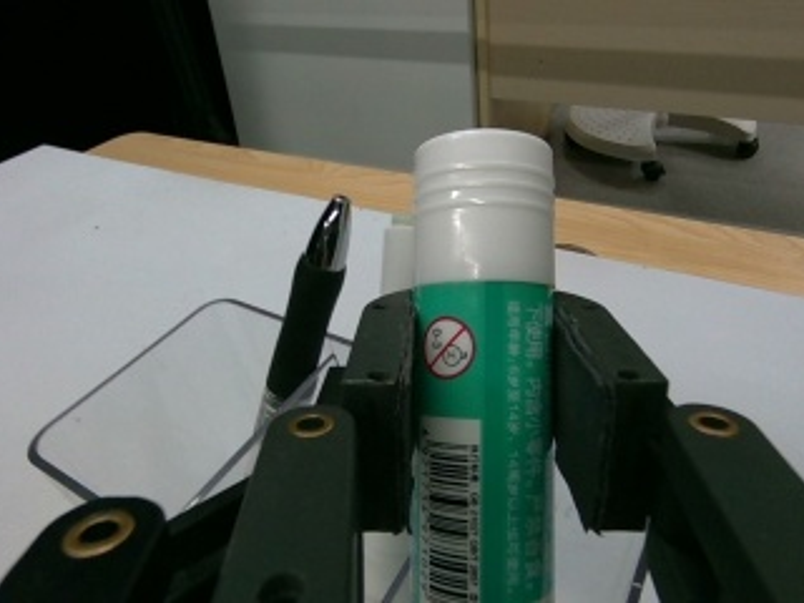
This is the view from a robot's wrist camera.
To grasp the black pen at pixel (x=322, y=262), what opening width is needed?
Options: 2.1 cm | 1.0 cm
1.0 cm
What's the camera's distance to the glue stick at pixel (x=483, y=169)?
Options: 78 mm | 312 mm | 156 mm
78 mm
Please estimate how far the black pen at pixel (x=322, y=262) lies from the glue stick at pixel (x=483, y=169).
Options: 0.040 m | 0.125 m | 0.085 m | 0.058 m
0.058 m
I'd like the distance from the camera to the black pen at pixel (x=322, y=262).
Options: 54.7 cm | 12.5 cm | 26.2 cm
12.5 cm
